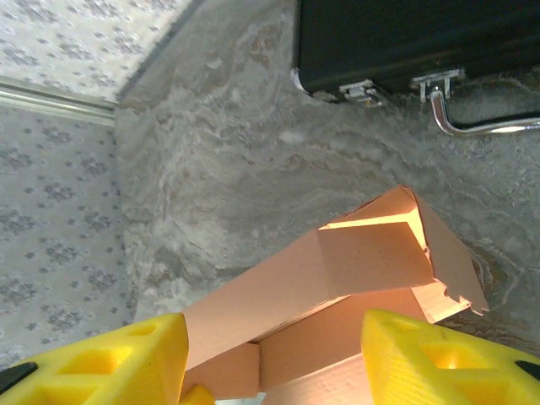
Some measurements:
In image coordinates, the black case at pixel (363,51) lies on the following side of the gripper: right.
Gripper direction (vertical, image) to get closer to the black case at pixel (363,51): up.
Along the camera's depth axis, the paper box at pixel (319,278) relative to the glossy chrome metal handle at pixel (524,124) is closer.
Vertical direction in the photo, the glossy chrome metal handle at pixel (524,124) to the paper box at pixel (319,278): down.
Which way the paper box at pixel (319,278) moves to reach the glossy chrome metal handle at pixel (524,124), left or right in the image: right.
